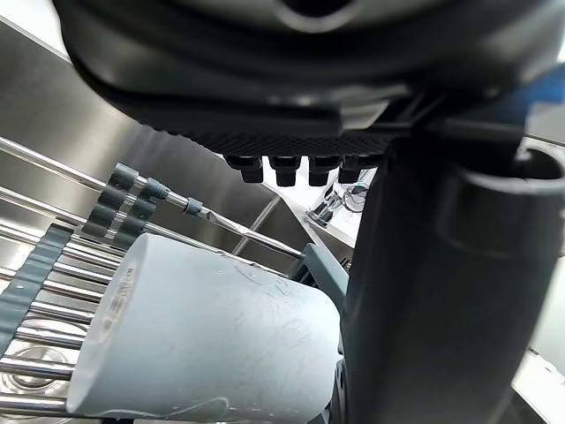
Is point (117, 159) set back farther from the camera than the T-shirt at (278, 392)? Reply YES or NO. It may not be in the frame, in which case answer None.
None
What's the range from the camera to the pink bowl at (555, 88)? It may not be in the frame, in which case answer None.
None
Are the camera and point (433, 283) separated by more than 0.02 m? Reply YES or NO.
YES.
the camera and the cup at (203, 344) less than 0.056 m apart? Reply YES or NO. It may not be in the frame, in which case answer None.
NO.
